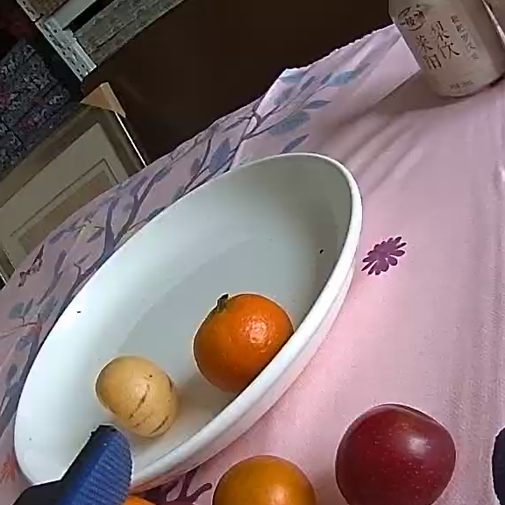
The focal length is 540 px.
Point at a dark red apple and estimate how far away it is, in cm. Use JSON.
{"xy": [395, 459], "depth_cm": 15.4}
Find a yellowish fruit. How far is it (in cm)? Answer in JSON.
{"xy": [137, 393], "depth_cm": 24.8}
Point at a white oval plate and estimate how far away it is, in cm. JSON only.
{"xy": [273, 226], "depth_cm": 35.1}
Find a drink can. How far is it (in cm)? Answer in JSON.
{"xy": [439, 12], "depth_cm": 31.3}
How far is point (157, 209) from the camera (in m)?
0.533
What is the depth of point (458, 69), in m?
0.339
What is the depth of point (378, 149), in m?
0.365
